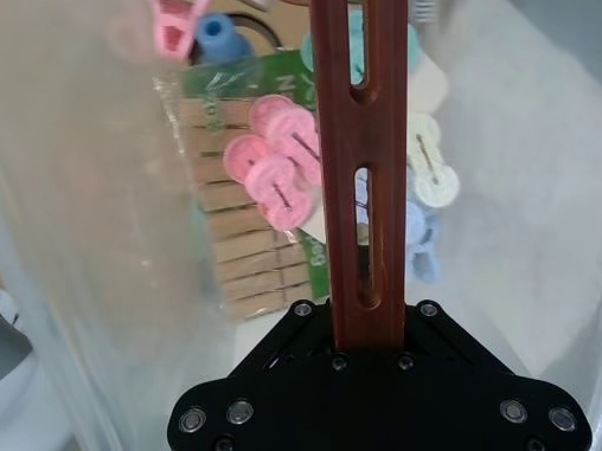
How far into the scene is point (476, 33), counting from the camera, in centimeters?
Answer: 35.5 cm.
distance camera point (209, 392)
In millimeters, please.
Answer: 118 mm.
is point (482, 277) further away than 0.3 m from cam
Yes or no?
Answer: Yes.
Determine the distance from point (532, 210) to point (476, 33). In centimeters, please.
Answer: 15.9 cm.
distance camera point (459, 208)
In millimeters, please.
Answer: 390 mm.
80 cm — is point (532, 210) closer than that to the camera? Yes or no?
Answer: Yes.
